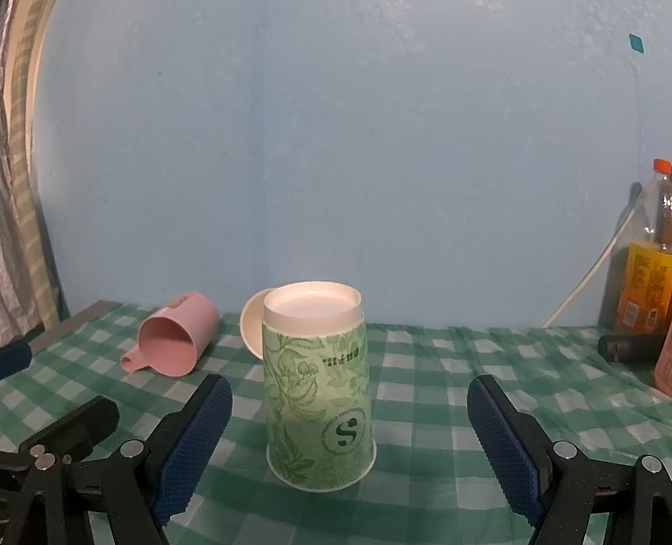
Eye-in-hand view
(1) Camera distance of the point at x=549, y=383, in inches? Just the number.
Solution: 11.8
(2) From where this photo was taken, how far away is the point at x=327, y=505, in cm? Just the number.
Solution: 19.0
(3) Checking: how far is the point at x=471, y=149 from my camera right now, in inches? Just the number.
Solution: 15.3
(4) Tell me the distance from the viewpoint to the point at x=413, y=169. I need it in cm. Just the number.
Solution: 40.8
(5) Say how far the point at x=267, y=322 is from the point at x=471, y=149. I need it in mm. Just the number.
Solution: 343
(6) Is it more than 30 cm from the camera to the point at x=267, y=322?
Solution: no
